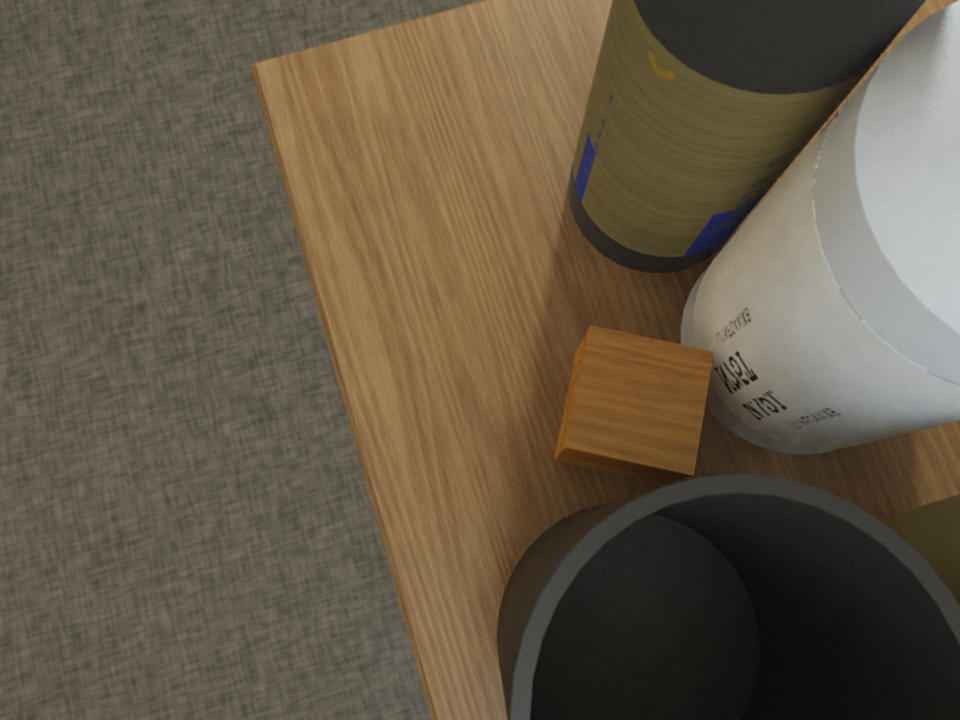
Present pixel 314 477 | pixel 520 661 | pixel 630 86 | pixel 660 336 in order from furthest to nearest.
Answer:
1. pixel 314 477
2. pixel 660 336
3. pixel 630 86
4. pixel 520 661

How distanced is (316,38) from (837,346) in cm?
112.9

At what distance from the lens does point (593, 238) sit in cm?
24.5

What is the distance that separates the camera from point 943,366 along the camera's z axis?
13.6cm

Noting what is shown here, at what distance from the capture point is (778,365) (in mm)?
181

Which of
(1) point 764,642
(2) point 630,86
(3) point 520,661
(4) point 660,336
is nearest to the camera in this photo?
(3) point 520,661

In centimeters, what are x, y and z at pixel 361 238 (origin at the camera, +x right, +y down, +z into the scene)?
(-3.7, -3.8, 25.1)

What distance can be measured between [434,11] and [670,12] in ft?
3.63

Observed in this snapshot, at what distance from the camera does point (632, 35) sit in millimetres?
158

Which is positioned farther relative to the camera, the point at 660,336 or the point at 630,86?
the point at 660,336

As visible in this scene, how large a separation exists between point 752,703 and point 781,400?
85 millimetres

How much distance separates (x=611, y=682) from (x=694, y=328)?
0.10 metres

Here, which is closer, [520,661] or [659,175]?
[520,661]

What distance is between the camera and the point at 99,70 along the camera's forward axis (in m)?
1.13

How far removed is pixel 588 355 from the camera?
0.21 metres

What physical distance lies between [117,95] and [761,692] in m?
1.17

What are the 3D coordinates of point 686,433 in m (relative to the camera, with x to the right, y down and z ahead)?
(0.053, 0.019, 0.205)

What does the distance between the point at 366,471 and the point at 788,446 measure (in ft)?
0.40

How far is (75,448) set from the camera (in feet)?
3.34

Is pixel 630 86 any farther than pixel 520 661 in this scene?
Yes

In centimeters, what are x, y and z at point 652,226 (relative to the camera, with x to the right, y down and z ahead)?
(4.6, -3.6, 21.5)

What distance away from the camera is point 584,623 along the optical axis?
22.2 cm

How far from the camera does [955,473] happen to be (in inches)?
9.26
